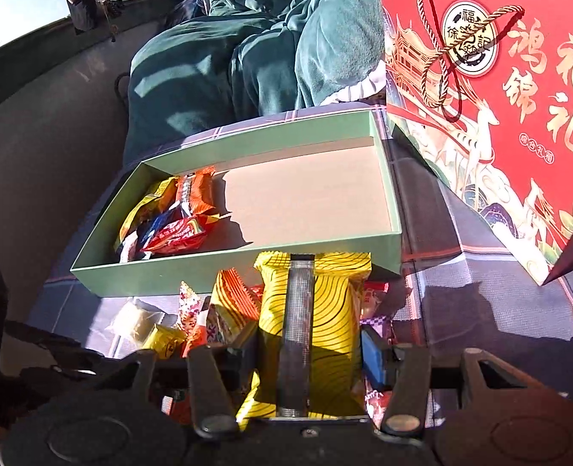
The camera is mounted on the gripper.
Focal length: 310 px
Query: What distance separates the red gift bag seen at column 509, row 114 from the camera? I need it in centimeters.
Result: Roughly 20.6 cm from the viewpoint.
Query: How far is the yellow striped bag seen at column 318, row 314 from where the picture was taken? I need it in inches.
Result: I'd estimate 5.0 in.
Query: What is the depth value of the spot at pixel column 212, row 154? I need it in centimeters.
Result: Approximately 47.6 cm.
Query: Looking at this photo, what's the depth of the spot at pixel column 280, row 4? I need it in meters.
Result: Close to 0.931 m.
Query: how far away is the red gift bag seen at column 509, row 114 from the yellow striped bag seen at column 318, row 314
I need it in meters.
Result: I get 0.235 m.
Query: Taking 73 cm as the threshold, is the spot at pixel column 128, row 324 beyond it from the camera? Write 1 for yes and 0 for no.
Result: 0
